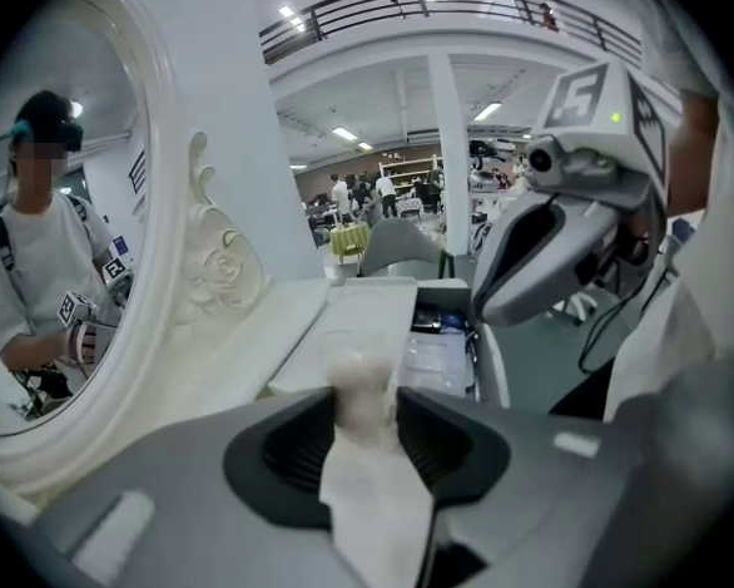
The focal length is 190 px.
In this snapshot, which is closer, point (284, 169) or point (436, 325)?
point (436, 325)

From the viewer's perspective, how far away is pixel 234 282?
0.934 ft

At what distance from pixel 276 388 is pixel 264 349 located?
6.9cm

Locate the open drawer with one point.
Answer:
[486, 357]

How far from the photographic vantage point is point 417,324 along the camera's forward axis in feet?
1.03

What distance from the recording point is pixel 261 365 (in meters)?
0.21

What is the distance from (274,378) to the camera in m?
0.20

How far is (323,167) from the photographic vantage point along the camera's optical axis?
4.37 m

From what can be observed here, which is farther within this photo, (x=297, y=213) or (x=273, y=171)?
(x=297, y=213)

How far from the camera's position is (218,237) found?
0.834ft

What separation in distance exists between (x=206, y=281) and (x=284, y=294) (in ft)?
0.51

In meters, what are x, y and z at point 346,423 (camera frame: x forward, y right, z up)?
(0.094, -0.011, -0.073)

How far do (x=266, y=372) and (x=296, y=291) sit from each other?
0.633ft

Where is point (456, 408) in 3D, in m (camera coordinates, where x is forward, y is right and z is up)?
(0.065, 0.036, -0.045)

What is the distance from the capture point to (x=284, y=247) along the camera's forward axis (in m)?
0.47

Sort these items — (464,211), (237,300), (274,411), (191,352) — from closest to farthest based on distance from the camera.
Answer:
1. (274,411)
2. (191,352)
3. (237,300)
4. (464,211)

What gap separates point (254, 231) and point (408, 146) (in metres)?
5.42

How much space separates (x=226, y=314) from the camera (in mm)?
267
